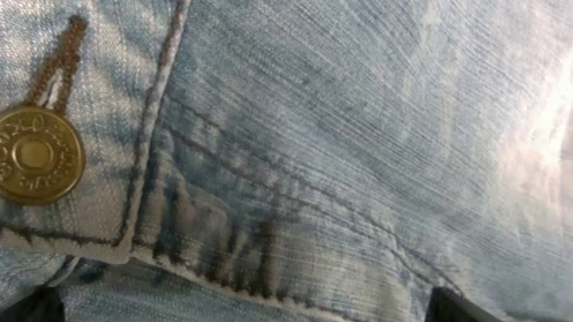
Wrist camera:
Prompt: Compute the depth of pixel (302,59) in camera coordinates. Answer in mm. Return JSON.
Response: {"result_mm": 135}

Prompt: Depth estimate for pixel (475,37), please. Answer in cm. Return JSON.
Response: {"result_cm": 19.6}

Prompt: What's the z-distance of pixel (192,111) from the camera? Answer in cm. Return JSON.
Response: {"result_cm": 11.4}

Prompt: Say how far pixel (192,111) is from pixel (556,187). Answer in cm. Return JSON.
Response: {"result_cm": 24.0}

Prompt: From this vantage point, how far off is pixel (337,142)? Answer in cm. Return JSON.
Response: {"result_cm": 14.9}

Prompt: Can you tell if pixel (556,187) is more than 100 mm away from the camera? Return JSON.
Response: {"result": true}

